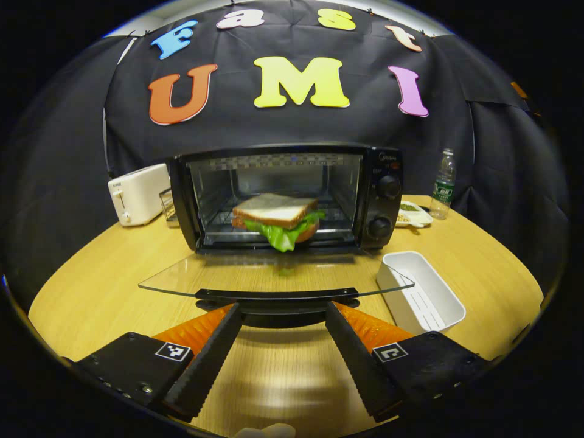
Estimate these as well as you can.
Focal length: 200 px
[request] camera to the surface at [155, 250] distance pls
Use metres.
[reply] I'd say 0.340 metres.
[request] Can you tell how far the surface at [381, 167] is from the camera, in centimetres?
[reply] About 24.3 centimetres.
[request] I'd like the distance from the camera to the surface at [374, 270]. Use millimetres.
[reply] I'd estimate 283 millimetres.
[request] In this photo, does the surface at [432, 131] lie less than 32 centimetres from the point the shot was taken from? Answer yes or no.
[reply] no
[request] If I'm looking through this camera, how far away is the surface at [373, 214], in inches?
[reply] It's roughly 10.8 inches from the lens.
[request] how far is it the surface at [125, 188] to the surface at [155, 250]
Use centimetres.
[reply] roughly 22.4 centimetres
